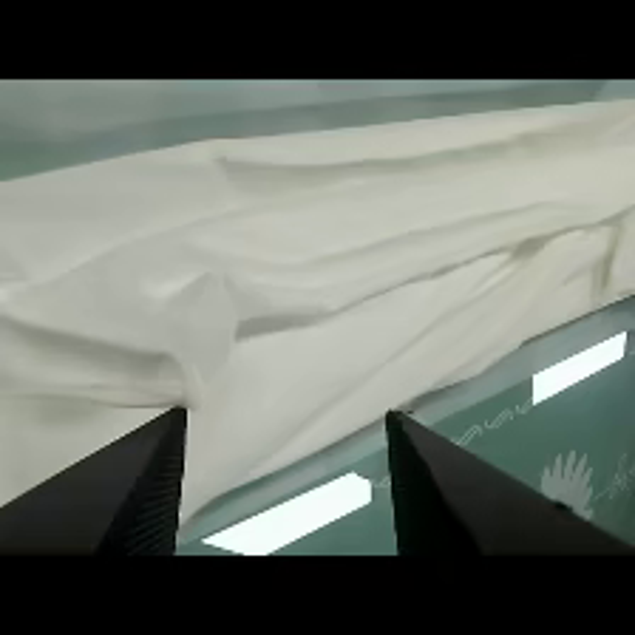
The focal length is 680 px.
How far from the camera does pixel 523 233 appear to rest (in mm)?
404

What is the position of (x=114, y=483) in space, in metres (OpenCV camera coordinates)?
(-0.022, 0.019, 0.084)

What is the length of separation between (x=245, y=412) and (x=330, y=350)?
5.3 centimetres

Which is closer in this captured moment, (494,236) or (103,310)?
(103,310)

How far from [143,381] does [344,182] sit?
125 millimetres

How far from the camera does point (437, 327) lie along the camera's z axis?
362 millimetres

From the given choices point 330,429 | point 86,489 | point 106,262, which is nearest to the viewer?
point 86,489

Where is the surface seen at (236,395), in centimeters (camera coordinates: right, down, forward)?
(-2.4, 2.7, 27.7)

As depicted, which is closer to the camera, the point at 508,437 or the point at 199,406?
the point at 199,406

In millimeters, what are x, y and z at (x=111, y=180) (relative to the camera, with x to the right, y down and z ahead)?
(-62, -50, 228)

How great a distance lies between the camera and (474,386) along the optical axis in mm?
397

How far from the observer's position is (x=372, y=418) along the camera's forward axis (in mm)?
338

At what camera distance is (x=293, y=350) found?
11.59 inches

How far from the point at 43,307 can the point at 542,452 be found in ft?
1.197

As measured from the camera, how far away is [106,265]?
23.1cm

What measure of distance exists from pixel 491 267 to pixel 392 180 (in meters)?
0.100

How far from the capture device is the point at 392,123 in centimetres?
31.5

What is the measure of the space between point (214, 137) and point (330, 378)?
0.396 ft

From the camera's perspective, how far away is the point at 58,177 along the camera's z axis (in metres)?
0.216

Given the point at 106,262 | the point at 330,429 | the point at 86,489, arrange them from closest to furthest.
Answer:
the point at 86,489 < the point at 106,262 < the point at 330,429

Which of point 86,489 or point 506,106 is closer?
point 86,489

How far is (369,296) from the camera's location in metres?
0.322

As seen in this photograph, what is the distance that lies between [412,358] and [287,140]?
135 mm
